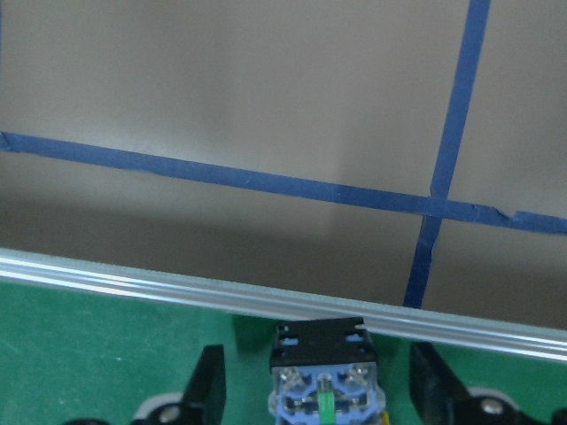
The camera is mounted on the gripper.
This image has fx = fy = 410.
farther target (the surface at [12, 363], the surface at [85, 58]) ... the surface at [85, 58]
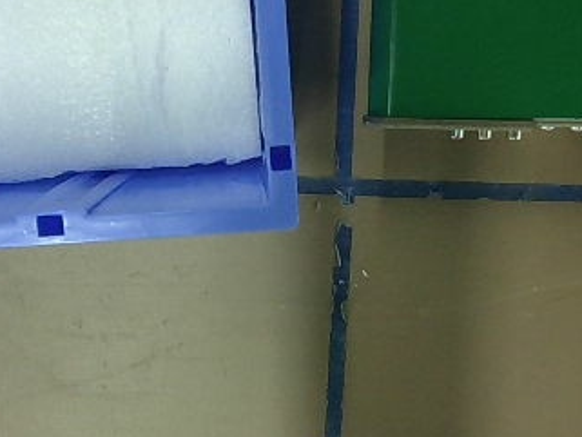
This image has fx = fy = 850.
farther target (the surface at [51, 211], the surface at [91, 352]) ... the surface at [91, 352]
